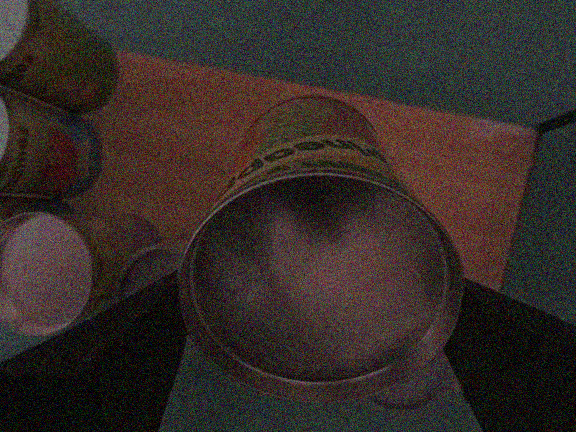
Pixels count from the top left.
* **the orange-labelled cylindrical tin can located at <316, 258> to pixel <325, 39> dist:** 27.8 cm
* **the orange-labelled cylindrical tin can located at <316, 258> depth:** 10.3 cm
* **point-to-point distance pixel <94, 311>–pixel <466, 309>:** 20.2 cm
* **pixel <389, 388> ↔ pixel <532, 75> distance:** 32.0 cm
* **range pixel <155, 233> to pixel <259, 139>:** 20.0 cm
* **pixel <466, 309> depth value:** 8.9 cm
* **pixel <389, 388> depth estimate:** 9.6 cm
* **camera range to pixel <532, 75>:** 31.7 cm
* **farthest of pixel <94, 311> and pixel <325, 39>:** pixel <325, 39>
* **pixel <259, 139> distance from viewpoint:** 11.7 cm
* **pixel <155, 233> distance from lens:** 29.1 cm
